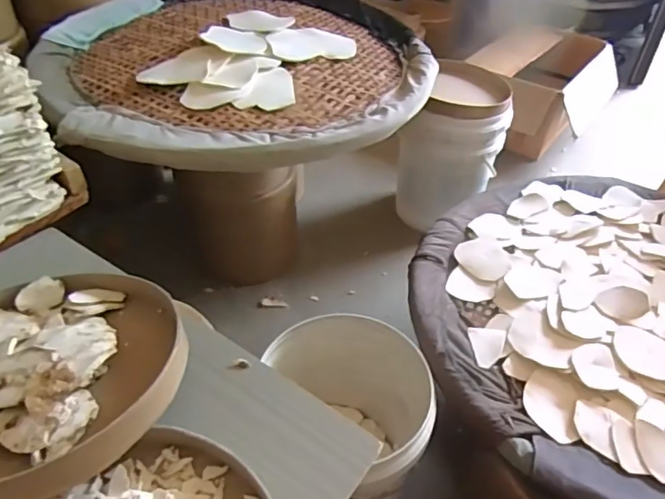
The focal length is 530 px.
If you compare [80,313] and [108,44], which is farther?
[108,44]

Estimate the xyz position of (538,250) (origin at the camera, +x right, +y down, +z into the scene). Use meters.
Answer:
(0.438, 0.002, 1.102)

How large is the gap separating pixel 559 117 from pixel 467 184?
55.4cm

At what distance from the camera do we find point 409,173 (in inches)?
61.01

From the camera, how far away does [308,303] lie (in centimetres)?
140.4

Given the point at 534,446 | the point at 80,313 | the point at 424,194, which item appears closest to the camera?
the point at 80,313

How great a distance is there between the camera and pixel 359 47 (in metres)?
1.241

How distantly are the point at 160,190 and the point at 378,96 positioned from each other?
926mm

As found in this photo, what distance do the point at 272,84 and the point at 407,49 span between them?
0.378 m

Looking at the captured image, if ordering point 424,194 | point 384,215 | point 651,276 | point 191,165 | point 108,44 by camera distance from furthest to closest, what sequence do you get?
point 384,215 > point 424,194 > point 108,44 > point 651,276 > point 191,165

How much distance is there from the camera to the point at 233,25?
123.0 cm

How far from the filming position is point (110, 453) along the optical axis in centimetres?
48.6

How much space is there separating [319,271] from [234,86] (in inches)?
25.19

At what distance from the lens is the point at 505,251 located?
42.97 inches

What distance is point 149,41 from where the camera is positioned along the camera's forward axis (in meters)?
1.191

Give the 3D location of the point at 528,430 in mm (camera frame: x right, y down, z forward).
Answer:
(297, 272, 793)

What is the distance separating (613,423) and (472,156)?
78.4 cm

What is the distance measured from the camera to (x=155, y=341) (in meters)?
0.641

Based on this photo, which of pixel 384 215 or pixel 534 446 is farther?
pixel 384 215

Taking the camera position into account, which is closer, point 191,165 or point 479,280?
point 191,165

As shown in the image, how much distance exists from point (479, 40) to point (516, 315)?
1.999 m

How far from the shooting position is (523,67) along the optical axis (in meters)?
1.821

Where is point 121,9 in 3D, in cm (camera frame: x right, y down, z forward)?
(-51.7, -59.1, 131.8)
